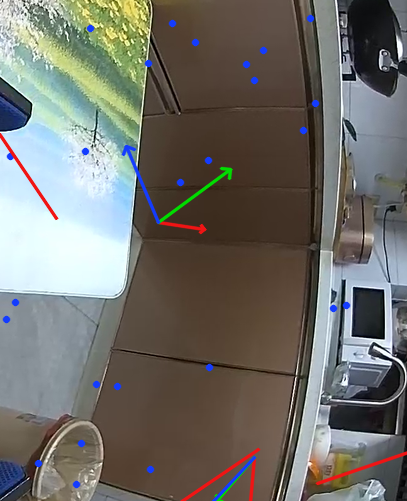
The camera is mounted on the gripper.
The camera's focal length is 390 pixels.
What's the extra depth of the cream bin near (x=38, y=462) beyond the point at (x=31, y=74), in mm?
288 mm
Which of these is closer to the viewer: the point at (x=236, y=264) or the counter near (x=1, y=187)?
The counter near (x=1, y=187)
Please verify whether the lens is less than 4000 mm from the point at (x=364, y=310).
Yes
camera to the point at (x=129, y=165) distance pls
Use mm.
594 mm
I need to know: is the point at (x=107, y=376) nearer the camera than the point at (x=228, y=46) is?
No
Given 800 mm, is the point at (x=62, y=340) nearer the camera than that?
No
